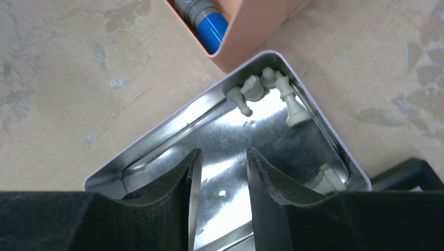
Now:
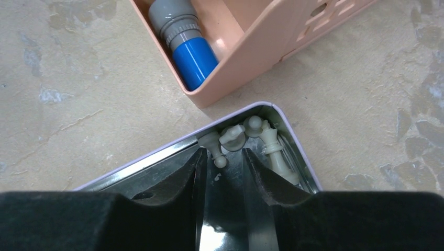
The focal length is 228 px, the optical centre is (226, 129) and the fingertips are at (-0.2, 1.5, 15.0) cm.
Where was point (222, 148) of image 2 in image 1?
[246, 101]
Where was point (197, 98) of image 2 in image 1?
[219, 61]
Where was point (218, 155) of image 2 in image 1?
[242, 105]
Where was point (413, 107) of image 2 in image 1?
[423, 37]
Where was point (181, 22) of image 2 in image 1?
[199, 3]
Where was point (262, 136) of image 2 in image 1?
[276, 84]
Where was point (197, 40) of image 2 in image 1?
[213, 15]
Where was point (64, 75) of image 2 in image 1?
[122, 65]
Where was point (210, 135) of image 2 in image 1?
[233, 90]
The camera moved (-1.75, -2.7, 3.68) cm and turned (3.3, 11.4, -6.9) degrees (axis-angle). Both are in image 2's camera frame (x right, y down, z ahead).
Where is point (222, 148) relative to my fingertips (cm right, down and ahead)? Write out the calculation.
Same point in image 1: (246, 101)
Lens distortion: small
Corrected for the turn = (246, 101) rotated by (-3.3, -11.4, 6.9) degrees = (203, 114)
Parallax in y = 114 − 148 = -34 px
Pixels from centre = 114 − 129 = -15 px
Depth = (focal length × move down − pixels from centre × move ahead) ÷ parallax = (228 × (-2.7) − (-15) × 3.68) ÷ (-34) = (-615.6 − (-55.2)) ÷ (-34) = -560.4 ÷ (-34) = 16.5 cm
Right of the camera = (x − centre x) × depth ÷ focal length = (222 − 226) × 16.5 ÷ 228 = -0.3 cm
Down from the camera = (y − centre y) × depth ÷ focal length = (148 − 129) × 16.5 ÷ 228 = 1.4 cm
Offset = (right, down, depth) − fingertips = (-0.3, 1.4, 16.5) − (-0.2, 1.5, 15.0) = (-0.1, -0.1, 1.5) cm
If I closed now, would that point be between the fingertips? maybe
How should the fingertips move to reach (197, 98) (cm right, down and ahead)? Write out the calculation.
Same point in image 1: (219, 61)
Lens distortion: small
Corrected for the turn = (219, 61) rotated by (-3.3, -11.4, 6.9) degrees = (181, 71)
Parallax in y = 71 − 98 = -27 px
Pixels from centre = 71 − 129 = -58 px
Depth = (focal length × move down − pixels from centre × move ahead) ÷ parallax = (228 × (-2.7) − (-58) × 3.68) ÷ (-27) = (-615.6 − (-213.44)) ÷ (-27) = -402.16 ÷ (-27) = 14.9 cm
Right of the camera = (x − centre x) × depth ÷ focal length = (197 − 226) × 14.9 ÷ 228 = -1.9 cm
Down from the camera = (y − centre y) × depth ÷ focal length = (98 − 129) × 14.9 ÷ 228 = -2.0 cm
Offset = (right, down, depth) − fingertips = (-1.9, -2.0, 14.9) − (-0.2, 1.5, 15.0) = (-1.7, -3.5, -0.1) cm
If I closed now, would that point be between the fingertips? no
